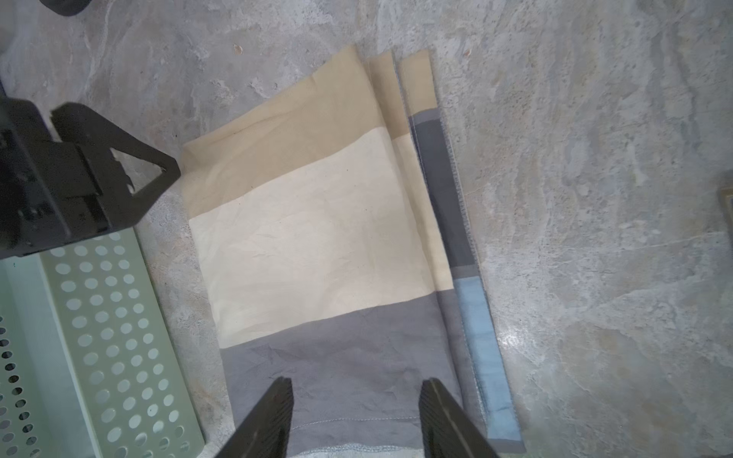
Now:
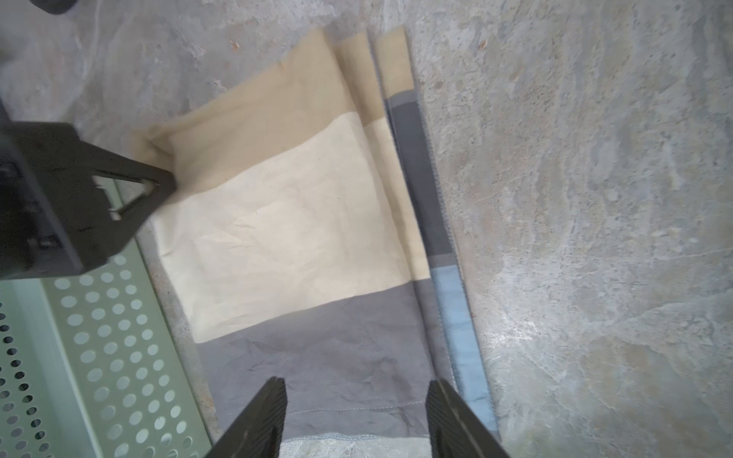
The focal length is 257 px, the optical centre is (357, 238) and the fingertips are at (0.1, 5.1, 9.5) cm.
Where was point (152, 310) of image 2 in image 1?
[148, 299]
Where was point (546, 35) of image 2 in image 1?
[524, 46]
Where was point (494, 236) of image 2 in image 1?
[477, 228]
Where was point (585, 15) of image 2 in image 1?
[557, 29]
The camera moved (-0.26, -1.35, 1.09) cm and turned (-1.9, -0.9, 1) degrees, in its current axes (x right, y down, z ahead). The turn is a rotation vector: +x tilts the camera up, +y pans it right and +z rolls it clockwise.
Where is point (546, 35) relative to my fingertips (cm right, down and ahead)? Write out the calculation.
Match in image 1: (524, 46)
Lens distortion: small
Corrected for the turn = (524, 46) rotated by (1.9, 0.9, -1) degrees = (531, 27)
Disparity in x = 531 - 546 = -15 px
Pixels from centre = 531 - 357 = 174 px
Depth = (focal length * move right - pixels from centre * move ahead) / disparity = (257 * (-0.26) - 174 * 1.09) / (-15) = (-66.82 - 189.66) / (-15) = -256.48 / (-15) = 17.1 cm
Right of the camera ~ 12.6 cm
Down from the camera ~ -12.6 cm
Offset = (right, down, depth) - fingertips = (12.6, -12.6, 17.1) - (0.1, 5.1, 9.5) = (12.5, -17.7, 7.6) cm
Between the fingers? no
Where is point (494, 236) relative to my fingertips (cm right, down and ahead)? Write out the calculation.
Match in image 1: (477, 228)
Lens distortion: small, but non-square pixels can throw off triangulation
Depth by eye ~ 17.6 cm
Right of the camera = (x - centre x) * depth / focal length = (494 - 357) * 17.6 / 257 = 9.4 cm
Down from the camera = (y - centre y) * depth / focal length = (236 - 238) * 17.6 / 257 = -0.1 cm
Offset = (right, down, depth) - fingertips = (9.4, -0.1, 17.6) - (0.1, 5.1, 9.5) = (9.3, -5.2, 8.1) cm
Between the fingers? no
